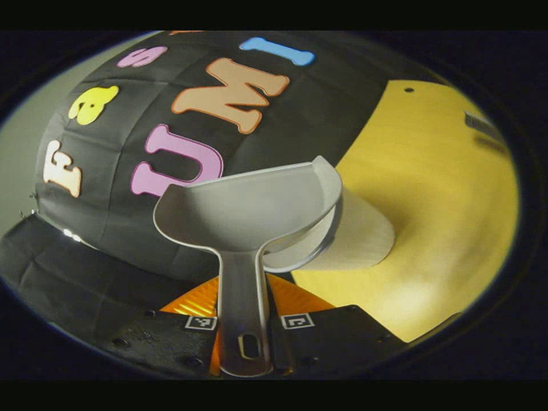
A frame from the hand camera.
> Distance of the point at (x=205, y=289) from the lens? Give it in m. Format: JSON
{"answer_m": 0.100}
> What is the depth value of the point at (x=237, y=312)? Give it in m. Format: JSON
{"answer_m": 0.083}
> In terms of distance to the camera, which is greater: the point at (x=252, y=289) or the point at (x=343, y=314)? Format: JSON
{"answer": "point at (x=252, y=289)"}
